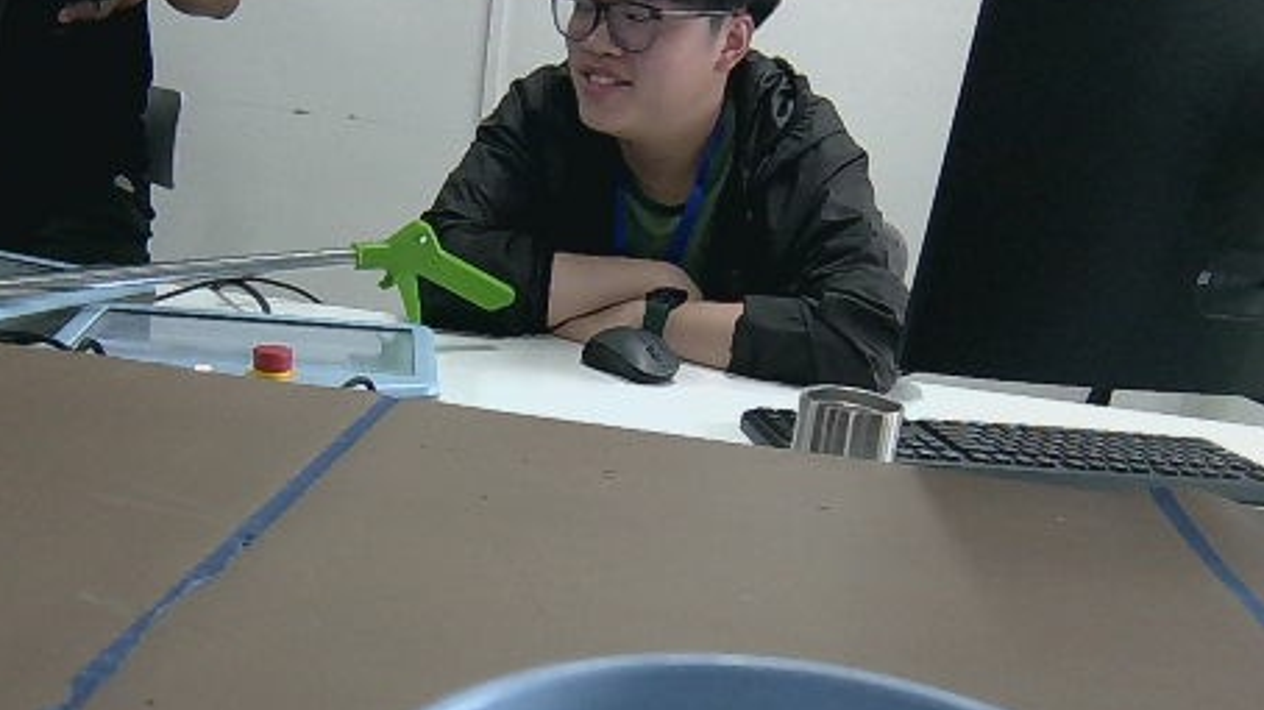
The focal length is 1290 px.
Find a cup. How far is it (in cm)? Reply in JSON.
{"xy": [842, 421], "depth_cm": 70.6}
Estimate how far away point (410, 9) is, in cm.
246.5
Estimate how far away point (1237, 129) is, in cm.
72.4
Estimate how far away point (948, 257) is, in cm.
71.5
